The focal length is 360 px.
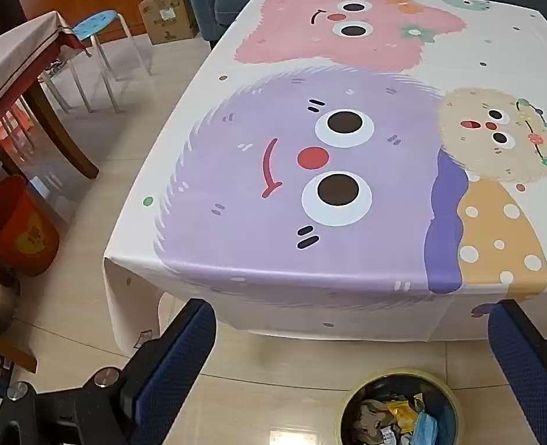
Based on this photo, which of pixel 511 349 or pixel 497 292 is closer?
pixel 511 349

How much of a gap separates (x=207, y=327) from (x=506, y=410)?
92.7cm

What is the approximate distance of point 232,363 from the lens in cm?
91.2

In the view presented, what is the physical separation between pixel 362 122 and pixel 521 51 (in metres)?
0.347

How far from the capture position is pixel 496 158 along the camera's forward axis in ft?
1.072

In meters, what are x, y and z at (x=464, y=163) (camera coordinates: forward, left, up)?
(0.331, -0.196, 0.061)

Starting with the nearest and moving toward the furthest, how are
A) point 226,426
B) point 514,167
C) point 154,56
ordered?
1. point 514,167
2. point 226,426
3. point 154,56

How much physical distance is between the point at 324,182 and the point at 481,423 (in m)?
0.772

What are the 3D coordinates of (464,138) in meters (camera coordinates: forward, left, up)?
(0.350, -0.209, 0.093)

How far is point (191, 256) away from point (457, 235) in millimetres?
243

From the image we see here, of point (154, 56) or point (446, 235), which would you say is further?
point (154, 56)

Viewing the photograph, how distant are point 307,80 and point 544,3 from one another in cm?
155.8

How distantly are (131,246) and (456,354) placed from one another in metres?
0.818

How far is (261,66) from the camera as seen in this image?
495 millimetres

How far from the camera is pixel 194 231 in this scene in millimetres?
346

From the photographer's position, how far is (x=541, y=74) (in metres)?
0.400

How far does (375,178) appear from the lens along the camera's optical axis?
341 mm

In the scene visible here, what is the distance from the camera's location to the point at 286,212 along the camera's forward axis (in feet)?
1.110

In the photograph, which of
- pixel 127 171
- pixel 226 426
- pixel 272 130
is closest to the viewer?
pixel 272 130

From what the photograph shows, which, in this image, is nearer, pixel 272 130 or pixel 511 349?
pixel 511 349

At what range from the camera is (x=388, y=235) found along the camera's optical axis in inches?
11.94

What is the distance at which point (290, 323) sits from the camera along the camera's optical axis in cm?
39.5

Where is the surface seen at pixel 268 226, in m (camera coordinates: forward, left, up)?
(0.332, 0.004, -0.004)
